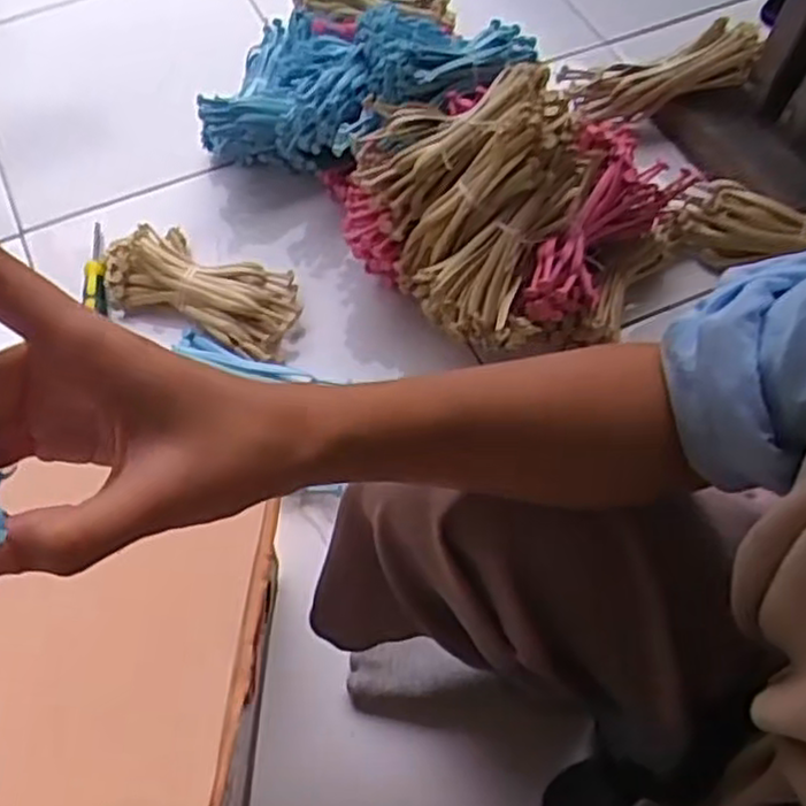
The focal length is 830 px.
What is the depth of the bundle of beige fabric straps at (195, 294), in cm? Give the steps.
Endpoints: (104, 253), (299, 323)
Actual size ≈ 22.3 cm
Apparent size = √((299 − 104)² + (323 − 253)²) = 207 px
Distance from the camera = focal length × actual size ÷ apparent size = 830 × 22.3 ÷ 207 = 89.4 cm
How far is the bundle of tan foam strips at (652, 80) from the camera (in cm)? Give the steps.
Endpoints: (572, 105), (767, 37)
Actual size ≈ 24.4 cm
Apparent size = √((767 − 572)² + (105 − 37)²) = 207 px
Distance from the camera = focal length × actual size ÷ apparent size = 830 × 24.4 ÷ 207 = 97.8 cm
